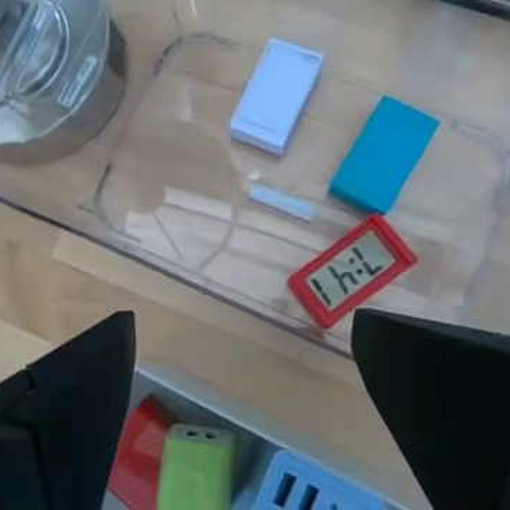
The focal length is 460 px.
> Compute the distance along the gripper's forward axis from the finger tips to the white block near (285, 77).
It's 0.192 m.
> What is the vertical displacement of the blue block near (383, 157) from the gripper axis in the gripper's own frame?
A correction of 0.016 m up.
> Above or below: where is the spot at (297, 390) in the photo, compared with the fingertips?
The spot at (297, 390) appears below the fingertips in the photo.
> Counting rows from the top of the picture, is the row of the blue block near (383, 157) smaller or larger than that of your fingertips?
The row number is smaller for the blue block near (383, 157).
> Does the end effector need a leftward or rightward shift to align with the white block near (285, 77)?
Right, that's it.
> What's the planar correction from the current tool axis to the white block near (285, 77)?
Shift 0.035 m right and 0.059 m up.
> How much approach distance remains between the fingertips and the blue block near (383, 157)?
0.161 m in the pointing direction.
